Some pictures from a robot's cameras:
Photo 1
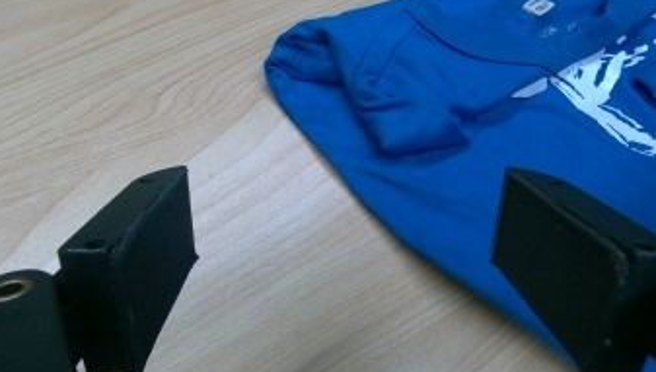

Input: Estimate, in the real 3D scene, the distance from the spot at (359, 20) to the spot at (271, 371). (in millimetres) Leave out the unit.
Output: 168
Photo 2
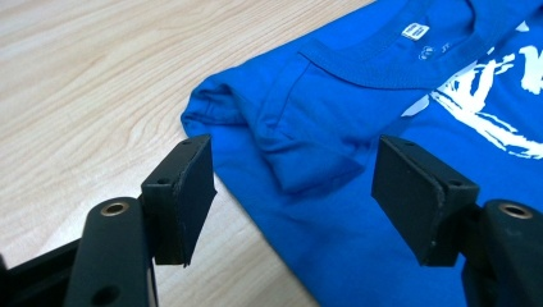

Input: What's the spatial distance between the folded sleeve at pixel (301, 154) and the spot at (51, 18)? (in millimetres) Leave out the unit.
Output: 229
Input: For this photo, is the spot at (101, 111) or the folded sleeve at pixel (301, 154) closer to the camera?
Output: folded sleeve at pixel (301, 154)
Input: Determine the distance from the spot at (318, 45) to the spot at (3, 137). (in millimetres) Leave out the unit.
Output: 198
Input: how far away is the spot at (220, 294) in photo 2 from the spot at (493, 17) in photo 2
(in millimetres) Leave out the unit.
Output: 235
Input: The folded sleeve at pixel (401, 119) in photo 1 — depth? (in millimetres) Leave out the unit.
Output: 188
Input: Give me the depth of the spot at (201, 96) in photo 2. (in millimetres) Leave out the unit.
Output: 167
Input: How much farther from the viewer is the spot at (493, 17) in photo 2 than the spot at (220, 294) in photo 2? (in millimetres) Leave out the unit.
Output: 61
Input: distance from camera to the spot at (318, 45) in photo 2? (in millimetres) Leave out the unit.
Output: 178
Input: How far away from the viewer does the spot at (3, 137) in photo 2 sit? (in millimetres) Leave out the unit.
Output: 163
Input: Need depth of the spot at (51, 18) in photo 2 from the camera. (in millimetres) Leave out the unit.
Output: 218
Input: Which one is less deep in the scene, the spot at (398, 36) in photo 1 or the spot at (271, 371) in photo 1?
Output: spot at (271, 371) in photo 1
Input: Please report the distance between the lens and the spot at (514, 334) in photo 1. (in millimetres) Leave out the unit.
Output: 160
